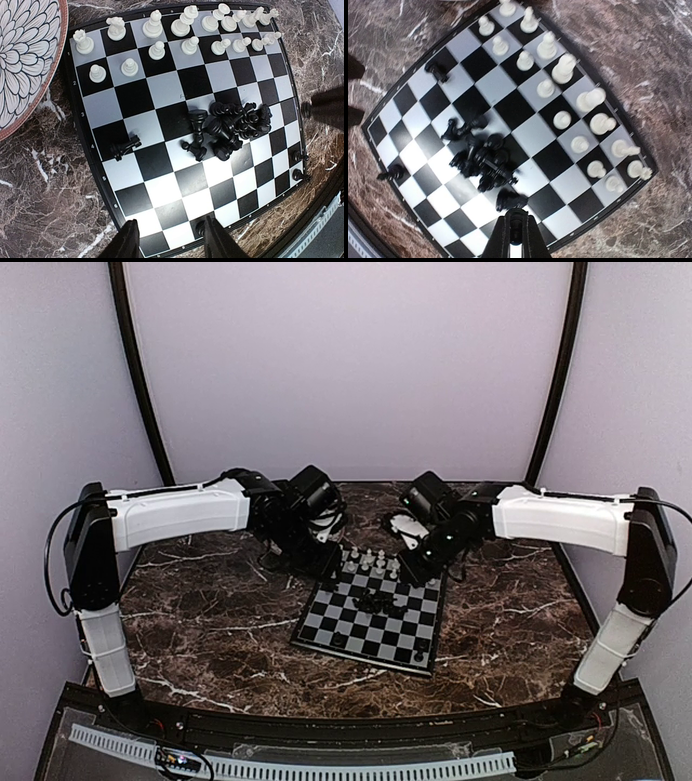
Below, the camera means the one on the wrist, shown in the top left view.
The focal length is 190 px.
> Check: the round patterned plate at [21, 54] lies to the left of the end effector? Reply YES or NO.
YES
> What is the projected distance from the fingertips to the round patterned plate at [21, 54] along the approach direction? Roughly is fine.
0.10 m
